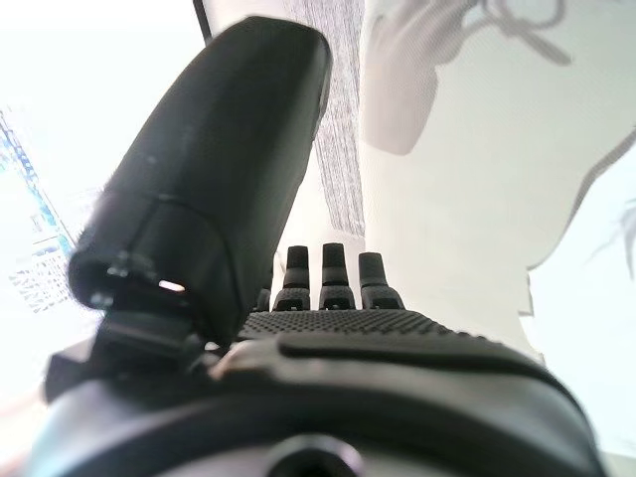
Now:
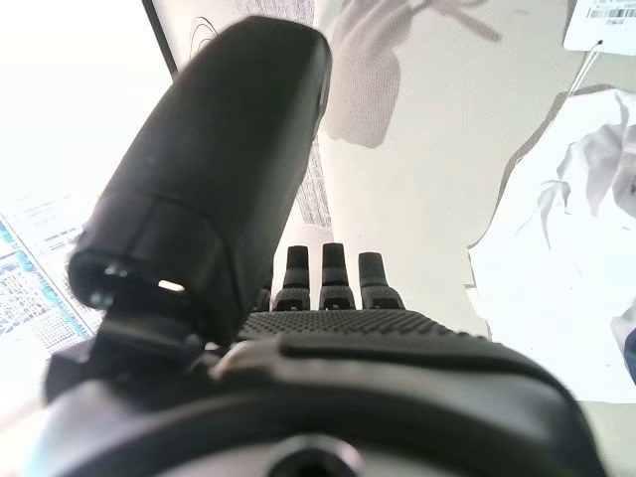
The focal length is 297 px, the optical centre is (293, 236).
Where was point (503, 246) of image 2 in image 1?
[571, 270]
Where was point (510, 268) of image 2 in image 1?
[577, 296]
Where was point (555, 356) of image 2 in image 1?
[621, 400]
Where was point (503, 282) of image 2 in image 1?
[567, 311]
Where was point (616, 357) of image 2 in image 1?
out of view
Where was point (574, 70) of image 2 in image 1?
out of view
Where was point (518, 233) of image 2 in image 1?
[591, 256]
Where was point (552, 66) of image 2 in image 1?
out of view
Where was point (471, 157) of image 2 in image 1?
[540, 167]
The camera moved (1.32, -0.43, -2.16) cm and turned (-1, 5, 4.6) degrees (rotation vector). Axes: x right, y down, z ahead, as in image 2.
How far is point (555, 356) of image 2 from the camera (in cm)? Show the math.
Match in image 1: (621, 400)
Lens distortion: too large to triangulate
Estimated depth ≈ 33.4 cm
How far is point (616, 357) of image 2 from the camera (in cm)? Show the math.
Match in image 1: out of view, so can't triangulate
Estimated depth ≈ 28.4 cm
